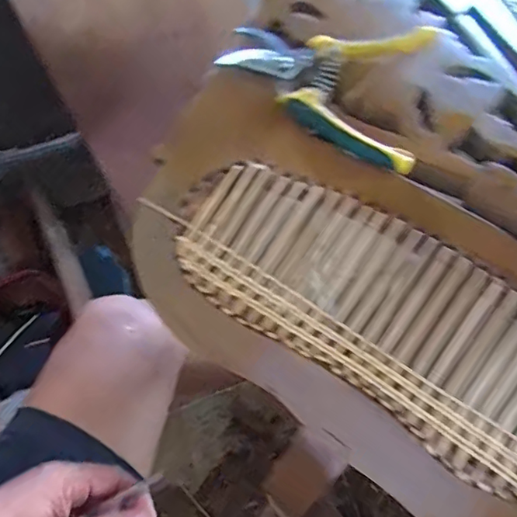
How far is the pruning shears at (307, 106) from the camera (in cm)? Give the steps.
Opposite edges: (234, 30), (439, 30)
Real size parallel to the image plane ≈ 18.0 cm
Size in pixels = 439 − 234 = 205 px
Focal length ≈ 540 px
Depth = focal length × real size ÷ size in pixels = 540 × 18.0 ÷ 205 = 47.4 cm
